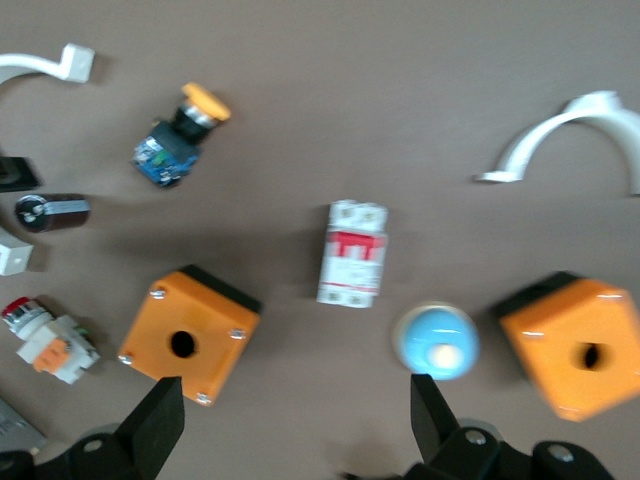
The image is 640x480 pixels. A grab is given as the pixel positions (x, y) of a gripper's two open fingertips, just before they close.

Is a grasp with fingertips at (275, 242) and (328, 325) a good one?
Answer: No

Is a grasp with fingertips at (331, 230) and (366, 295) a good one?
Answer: No

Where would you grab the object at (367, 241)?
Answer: [[311, 259], [386, 267]]

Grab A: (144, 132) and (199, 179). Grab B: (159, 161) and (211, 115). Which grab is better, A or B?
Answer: A

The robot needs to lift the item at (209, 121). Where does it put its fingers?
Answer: [[158, 115], [212, 161]]

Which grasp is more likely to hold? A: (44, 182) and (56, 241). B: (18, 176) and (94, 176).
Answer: A

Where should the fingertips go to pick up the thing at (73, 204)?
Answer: [[55, 180], [66, 240]]

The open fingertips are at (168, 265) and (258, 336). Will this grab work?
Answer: Yes

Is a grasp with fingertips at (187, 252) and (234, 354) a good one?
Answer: No

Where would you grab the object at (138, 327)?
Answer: [[173, 374], [222, 282]]

